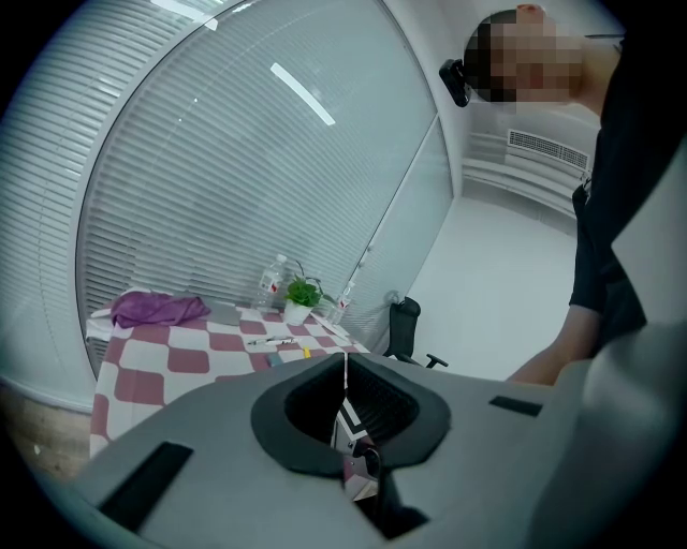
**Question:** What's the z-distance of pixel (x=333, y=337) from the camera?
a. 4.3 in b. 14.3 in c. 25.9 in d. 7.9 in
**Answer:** c

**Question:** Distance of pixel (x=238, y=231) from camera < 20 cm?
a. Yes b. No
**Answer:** b

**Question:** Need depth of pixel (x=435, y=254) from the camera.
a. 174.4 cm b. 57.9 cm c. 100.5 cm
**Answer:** a

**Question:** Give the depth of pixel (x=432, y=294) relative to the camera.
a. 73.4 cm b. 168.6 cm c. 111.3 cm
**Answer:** b

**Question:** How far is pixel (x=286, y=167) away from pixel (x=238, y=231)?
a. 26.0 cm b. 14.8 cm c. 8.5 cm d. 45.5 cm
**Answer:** a

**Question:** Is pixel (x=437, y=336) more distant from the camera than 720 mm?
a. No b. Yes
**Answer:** b

